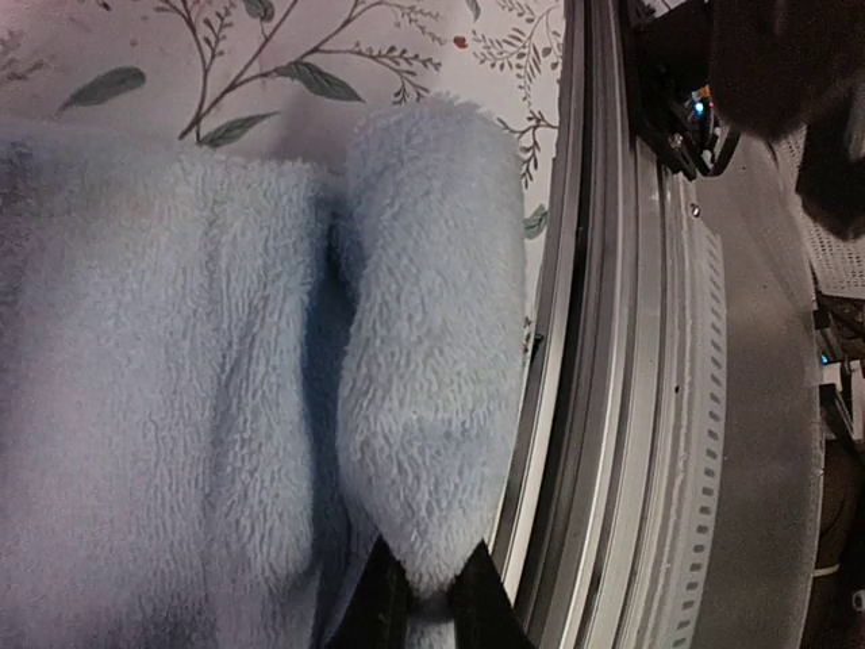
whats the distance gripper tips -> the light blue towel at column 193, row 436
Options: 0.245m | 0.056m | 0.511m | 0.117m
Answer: 0.056m
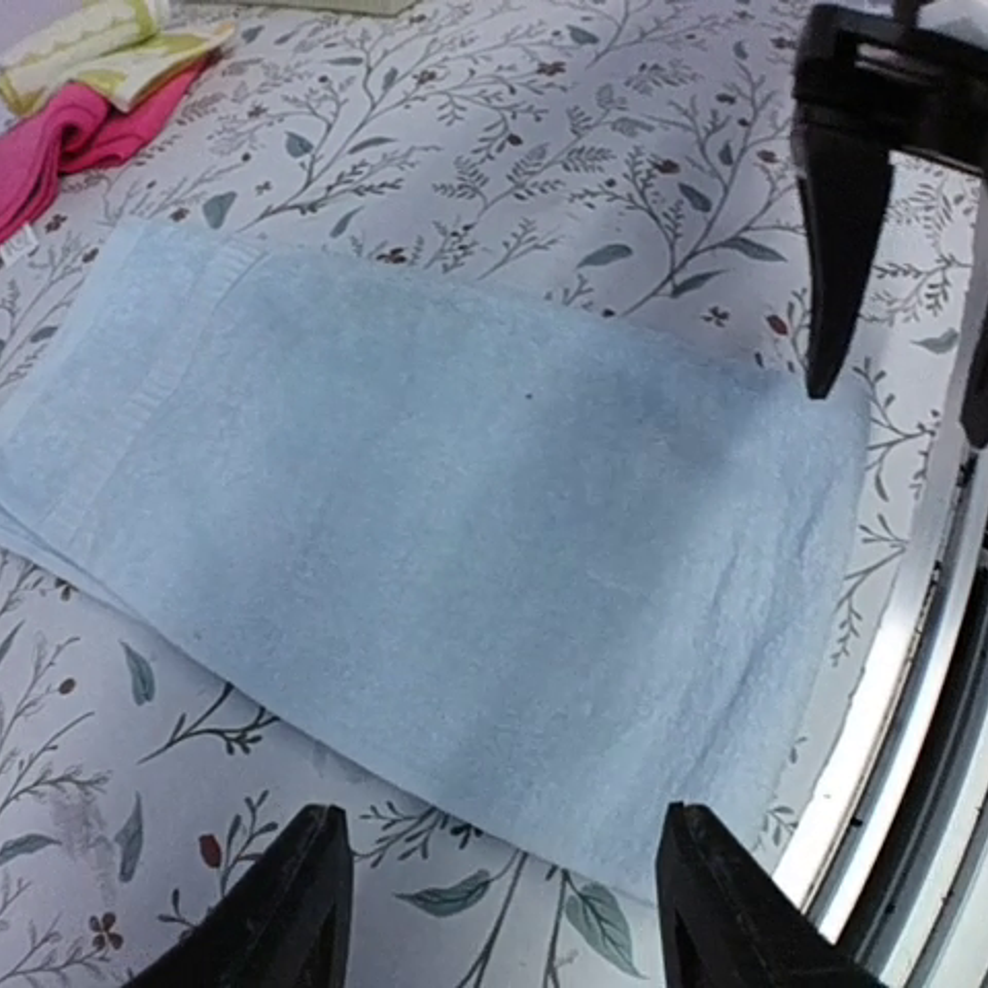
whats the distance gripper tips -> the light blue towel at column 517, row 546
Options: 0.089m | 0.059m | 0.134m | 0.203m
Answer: 0.134m
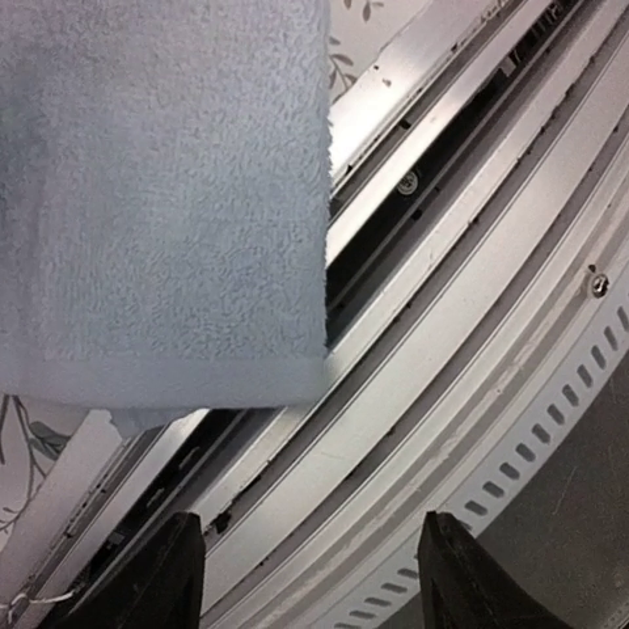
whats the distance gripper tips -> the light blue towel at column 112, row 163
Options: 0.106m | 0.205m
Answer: 0.106m
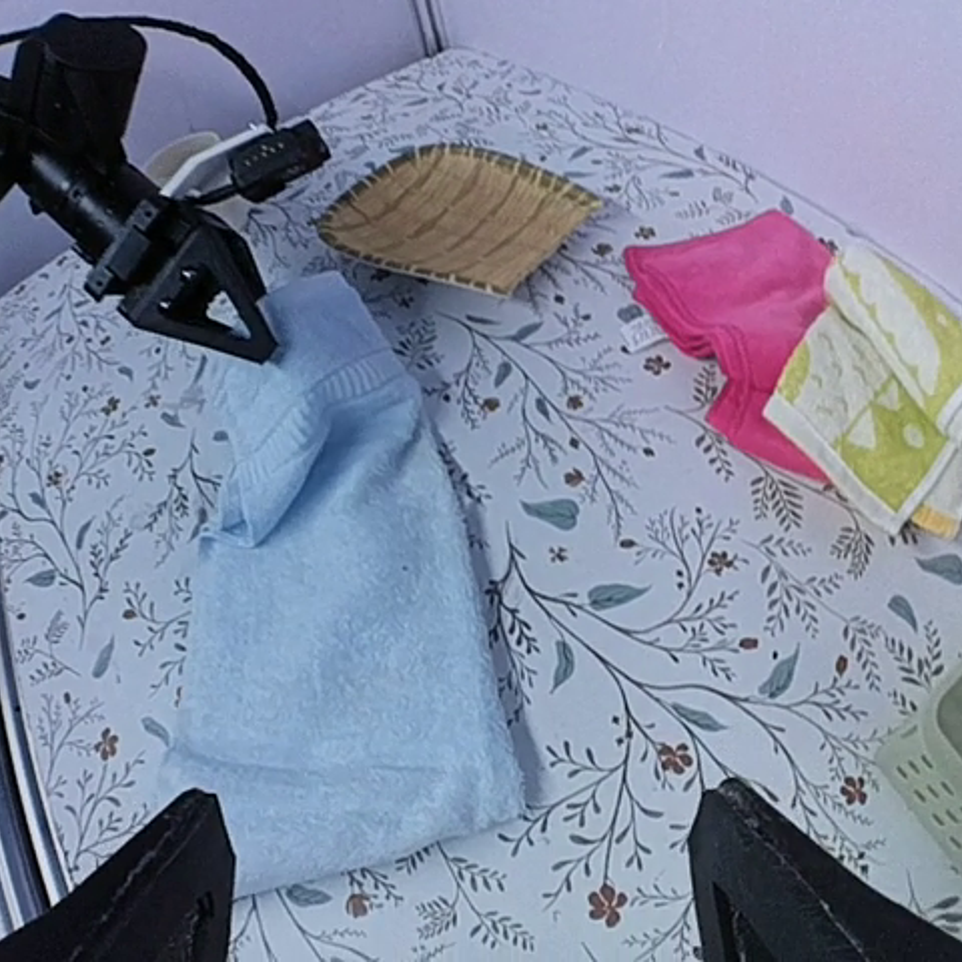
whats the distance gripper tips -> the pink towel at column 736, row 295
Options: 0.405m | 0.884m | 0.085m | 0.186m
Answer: 0.405m
